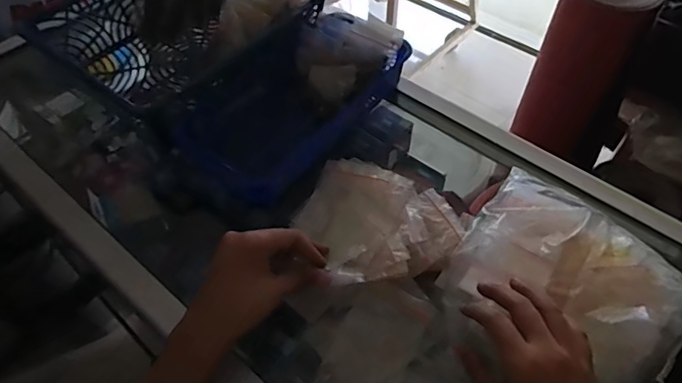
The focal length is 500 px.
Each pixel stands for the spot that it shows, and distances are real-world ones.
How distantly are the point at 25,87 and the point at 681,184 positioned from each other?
1532 mm

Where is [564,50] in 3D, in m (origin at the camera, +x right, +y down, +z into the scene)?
(0.594, -0.373, 1.322)

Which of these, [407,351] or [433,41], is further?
[433,41]

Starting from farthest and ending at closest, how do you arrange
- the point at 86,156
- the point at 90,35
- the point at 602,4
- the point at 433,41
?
the point at 433,41
the point at 602,4
the point at 86,156
the point at 90,35

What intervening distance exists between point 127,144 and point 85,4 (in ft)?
0.735

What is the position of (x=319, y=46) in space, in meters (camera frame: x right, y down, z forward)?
(-0.025, -0.169, 0.580)

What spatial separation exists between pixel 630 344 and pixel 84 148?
74.4 centimetres

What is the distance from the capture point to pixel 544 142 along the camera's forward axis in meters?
1.517

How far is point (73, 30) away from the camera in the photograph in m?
0.603

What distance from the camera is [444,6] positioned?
8.460ft

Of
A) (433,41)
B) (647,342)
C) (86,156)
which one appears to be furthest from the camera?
(433,41)

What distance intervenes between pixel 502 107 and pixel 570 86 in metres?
1.389

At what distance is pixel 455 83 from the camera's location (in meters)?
2.758

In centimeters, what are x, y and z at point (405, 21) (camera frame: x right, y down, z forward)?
(33.4, -88.2, 259.5)

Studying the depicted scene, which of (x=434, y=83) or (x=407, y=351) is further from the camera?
(x=434, y=83)

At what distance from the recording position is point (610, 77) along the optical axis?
1.319m

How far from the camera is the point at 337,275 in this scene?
41.8cm

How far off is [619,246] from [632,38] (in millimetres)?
1033

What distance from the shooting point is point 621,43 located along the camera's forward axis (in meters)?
1.249

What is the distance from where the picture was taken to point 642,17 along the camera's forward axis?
1.186 m

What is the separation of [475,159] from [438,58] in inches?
70.93

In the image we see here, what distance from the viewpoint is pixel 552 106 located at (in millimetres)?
1449

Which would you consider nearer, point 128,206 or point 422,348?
point 422,348
